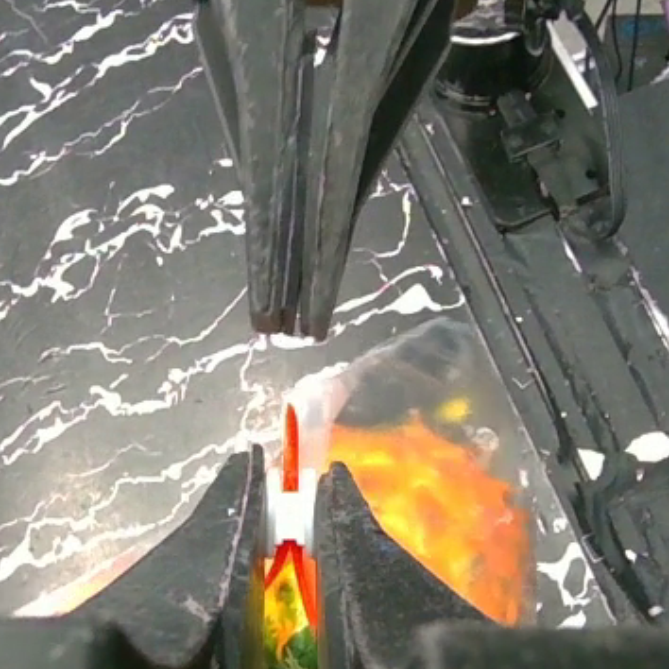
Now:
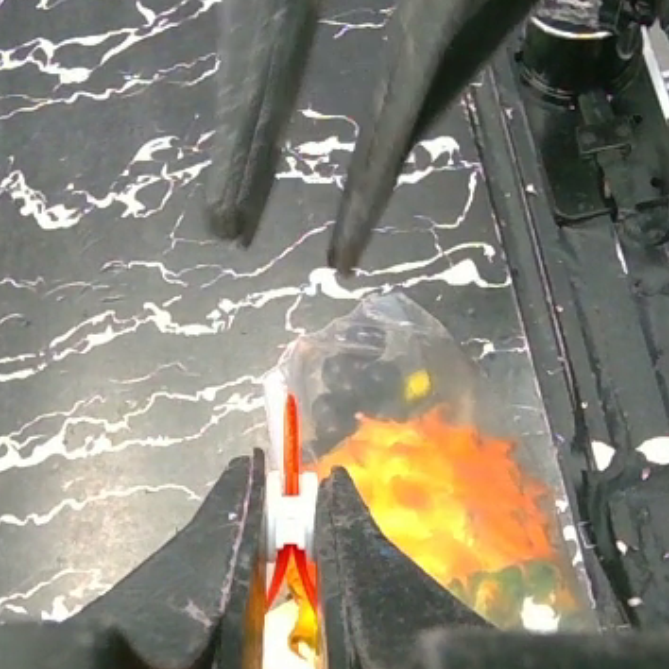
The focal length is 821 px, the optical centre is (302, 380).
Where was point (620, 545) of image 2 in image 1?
[629, 553]
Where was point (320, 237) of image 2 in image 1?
[259, 287]
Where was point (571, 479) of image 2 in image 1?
[565, 493]
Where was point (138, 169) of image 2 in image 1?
[60, 249]
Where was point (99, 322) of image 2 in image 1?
[46, 416]
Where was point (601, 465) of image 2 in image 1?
[593, 474]
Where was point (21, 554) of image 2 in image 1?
out of view
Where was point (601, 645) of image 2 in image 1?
on the gripper
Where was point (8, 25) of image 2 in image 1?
out of view
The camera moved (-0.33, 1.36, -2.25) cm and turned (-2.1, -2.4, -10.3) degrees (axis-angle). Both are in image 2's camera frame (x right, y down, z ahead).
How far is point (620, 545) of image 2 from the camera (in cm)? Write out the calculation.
Match in image 1: (629, 553)
Lens distortion: small
Without the rotation = (629, 553) rotated by (2.1, 2.4, 10.3) degrees = (632, 584)
Disparity in y = 584 - 545 = 39 px
Pixels from centre = 584 - 380 = 204 px
Depth = (focal length × move down - pixels from centre × move ahead) / disparity = (821 × 1.36 - 204 × (-2.25)) / 39 = (1116.56 - (-459)) / 39 = 1575.56 / 39 = 40.4 cm
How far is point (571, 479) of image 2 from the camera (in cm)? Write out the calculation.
Match in image 1: (565, 493)
Lens distortion: small
Without the rotation = (565, 493) rotated by (2.1, 2.4, 10.3) degrees = (580, 513)
Disparity in y = 513 - 479 = 34 px
Pixels from centre = 513 - 380 = 133 px
Depth = (focal length × move down - pixels from centre × move ahead) / disparity = (821 × 1.36 - 133 × (-2.25)) / 34 = (1116.56 - (-299.25)) / 34 = 1415.81 / 34 = 41.6 cm
